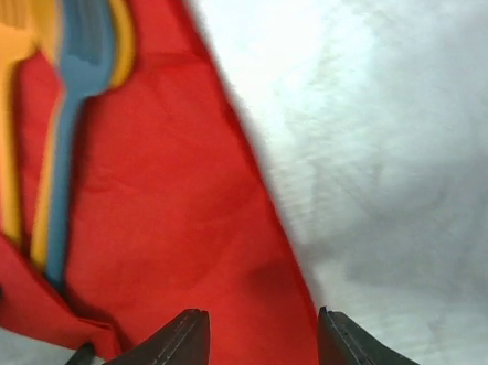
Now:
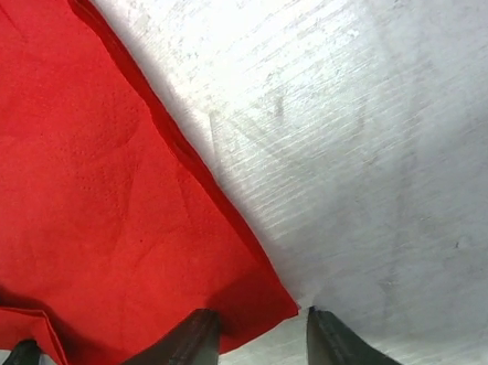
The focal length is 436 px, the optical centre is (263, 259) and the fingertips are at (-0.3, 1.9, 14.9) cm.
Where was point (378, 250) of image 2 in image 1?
[433, 298]
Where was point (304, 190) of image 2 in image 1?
[382, 240]
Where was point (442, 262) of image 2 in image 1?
[485, 314]
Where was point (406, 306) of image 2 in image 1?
[448, 347]
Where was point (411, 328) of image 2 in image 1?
out of view
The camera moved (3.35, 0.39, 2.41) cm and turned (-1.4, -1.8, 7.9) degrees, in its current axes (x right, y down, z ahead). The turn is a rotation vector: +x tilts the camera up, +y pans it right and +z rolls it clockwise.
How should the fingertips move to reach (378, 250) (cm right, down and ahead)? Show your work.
Same point in image 1: (433, 298)
Lens distortion: small
Without the rotation = (433, 298) rotated by (1.4, 1.8, -7.9) degrees = (452, 263)
Shift in x = 452 - 378 = 74 px
Pixels from centre = 452 - 263 = 189 px
Depth = (focal length · move right - pixels from centre · move ahead) / shift = (436 · 3.35 - 189 · 2.41) / 74 = (1460.6 - 455.49) / 74 = 1005.11 / 74 = 13.6 cm
Right of the camera = (x - centre x) · depth / focal length = (378 - 263) · 13.6 / 436 = 3.6 cm
Down from the camera = (y - centre y) · depth / focal length = (250 - 259) · 13.6 / 436 = -0.3 cm
Offset = (right, down, depth) - fingertips = (3.6, -0.3, 13.6) - (-0.3, 1.9, 14.9) = (3.9, -2.2, -1.3) cm
Is that point where the fingertips would close? no
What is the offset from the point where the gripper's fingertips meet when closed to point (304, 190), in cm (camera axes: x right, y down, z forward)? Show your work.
Same point in image 1: (382, 240)
Lens distortion: small
Without the rotation = (382, 240) rotated by (1.4, 1.8, -7.9) degrees = (393, 212)
Shift in x = 393 - 304 = 89 px
Pixels from centre = 393 - 263 = 130 px
Depth = (focal length · move right - pixels from centre · move ahead) / shift = (436 · 3.35 - 130 · 2.41) / 89 = (1460.6 - 313.3) / 89 = 1147.3 / 89 = 12.9 cm
Right of the camera = (x - centre x) · depth / focal length = (304 - 263) · 12.9 / 436 = 1.2 cm
Down from the camera = (y - centre y) · depth / focal length = (190 - 259) · 12.9 / 436 = -2.0 cm
Offset = (right, down, depth) - fingertips = (1.2, -2.0, 12.9) - (-0.3, 1.9, 14.9) = (1.5, -3.9, -2.0) cm
Is that point where the fingertips would close? no
